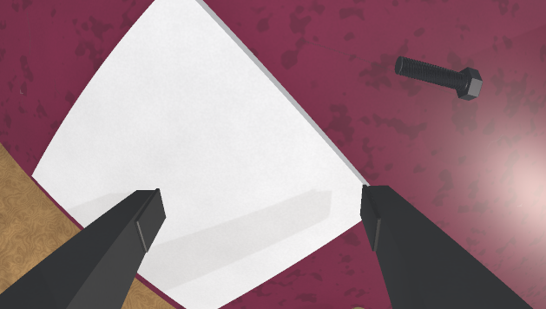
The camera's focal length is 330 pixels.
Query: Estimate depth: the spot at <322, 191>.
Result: Roughly 108 millimeters.
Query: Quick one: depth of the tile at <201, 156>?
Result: Roughly 105 millimeters.
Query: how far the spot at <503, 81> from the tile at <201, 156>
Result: Roughly 107 millimeters.
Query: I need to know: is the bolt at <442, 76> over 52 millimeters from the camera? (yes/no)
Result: Yes.
